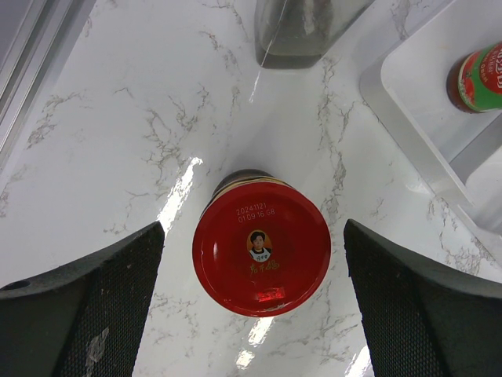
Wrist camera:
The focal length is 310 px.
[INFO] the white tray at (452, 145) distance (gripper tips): 9 inches.
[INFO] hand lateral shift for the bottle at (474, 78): Right: 7 inches.
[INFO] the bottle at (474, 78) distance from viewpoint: 10 inches.
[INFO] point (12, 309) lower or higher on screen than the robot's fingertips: Lower.
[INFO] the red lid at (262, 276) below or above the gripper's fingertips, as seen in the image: Below.
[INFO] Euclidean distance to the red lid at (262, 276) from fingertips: 1 inch.
